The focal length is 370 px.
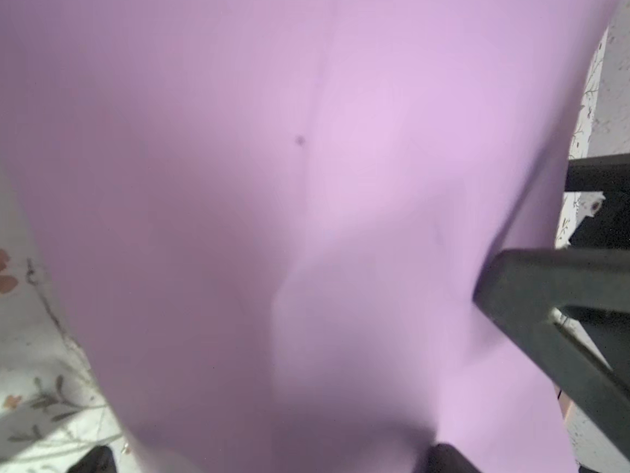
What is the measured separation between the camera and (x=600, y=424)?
0.094 meters

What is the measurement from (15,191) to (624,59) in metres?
0.628

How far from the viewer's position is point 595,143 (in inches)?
20.81

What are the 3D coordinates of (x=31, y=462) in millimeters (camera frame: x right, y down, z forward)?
(-72, 54, 84)

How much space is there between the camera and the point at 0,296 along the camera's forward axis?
0.075 meters

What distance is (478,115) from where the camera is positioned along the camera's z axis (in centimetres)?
6.7

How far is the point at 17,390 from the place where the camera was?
0.080 m

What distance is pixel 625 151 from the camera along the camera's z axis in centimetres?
51.2

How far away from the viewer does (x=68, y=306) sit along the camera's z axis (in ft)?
0.289

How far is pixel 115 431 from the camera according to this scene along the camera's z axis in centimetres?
10.1

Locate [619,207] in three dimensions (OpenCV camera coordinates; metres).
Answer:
(0.101, -0.008, 0.134)

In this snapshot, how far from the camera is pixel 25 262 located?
0.078 m

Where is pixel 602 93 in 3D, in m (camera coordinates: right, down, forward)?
(0.360, -0.167, 0.511)
